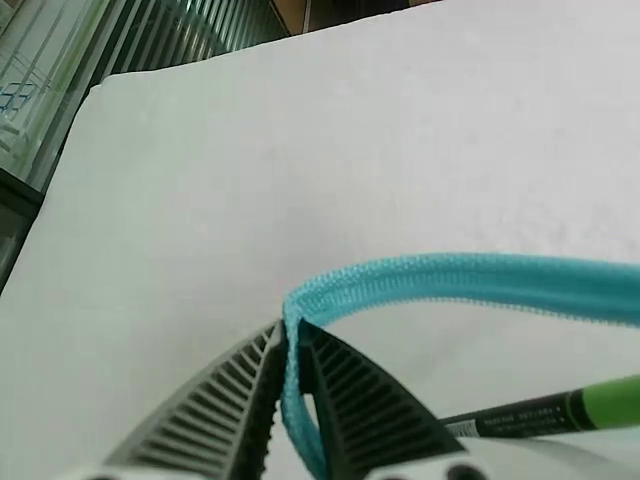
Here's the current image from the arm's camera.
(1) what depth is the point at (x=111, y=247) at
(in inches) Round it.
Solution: The depth is 14 inches.
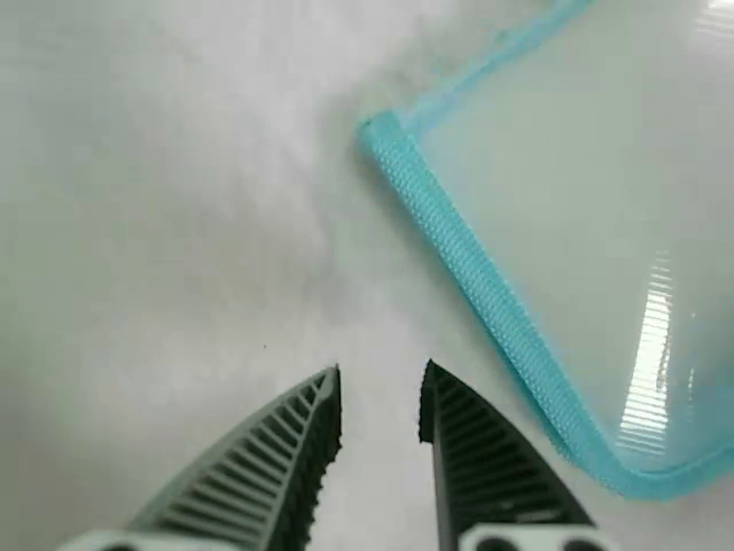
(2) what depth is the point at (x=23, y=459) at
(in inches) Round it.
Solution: The depth is 7 inches.
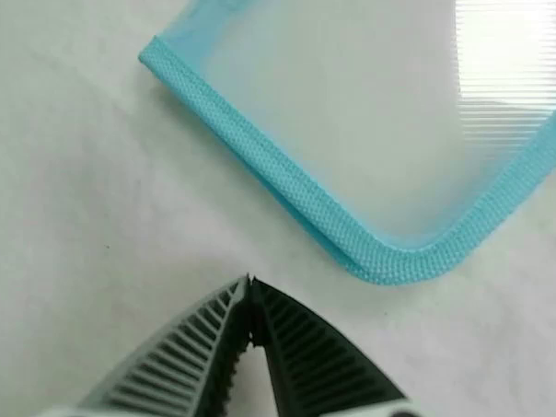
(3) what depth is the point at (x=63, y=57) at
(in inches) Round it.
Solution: The depth is 7 inches.
